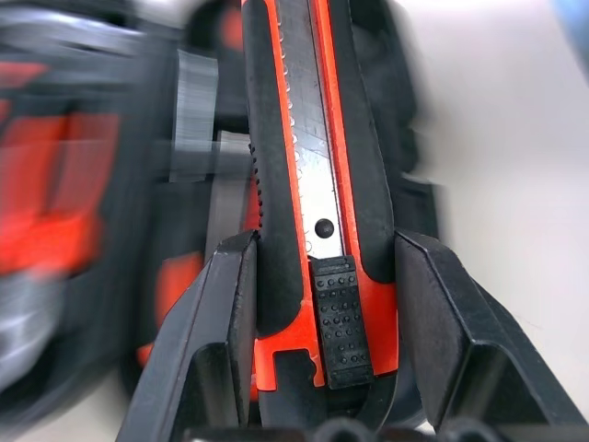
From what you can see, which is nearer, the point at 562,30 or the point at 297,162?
the point at 297,162

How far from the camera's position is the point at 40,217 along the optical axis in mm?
175

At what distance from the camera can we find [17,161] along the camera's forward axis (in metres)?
0.188

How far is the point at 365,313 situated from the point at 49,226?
0.158m

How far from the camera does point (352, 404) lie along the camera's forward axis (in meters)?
0.094

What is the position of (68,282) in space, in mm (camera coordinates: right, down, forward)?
(-103, 27, 164)

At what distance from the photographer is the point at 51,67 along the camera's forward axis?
21.7 cm

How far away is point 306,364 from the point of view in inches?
3.67

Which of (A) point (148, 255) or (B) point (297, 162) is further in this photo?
(A) point (148, 255)

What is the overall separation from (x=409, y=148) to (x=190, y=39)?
149 mm

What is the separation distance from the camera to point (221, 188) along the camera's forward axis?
184mm

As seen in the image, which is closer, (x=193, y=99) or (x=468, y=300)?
(x=468, y=300)

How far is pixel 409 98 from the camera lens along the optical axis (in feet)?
0.644

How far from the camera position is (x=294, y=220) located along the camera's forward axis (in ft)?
0.328

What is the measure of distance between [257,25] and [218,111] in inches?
3.73

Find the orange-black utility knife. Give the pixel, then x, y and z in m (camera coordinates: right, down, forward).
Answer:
(317, 212), at (0.007, -0.003, 0.103)

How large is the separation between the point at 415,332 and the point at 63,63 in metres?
0.247

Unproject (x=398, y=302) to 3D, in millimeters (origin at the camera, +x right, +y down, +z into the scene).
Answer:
(28, 22, 97)
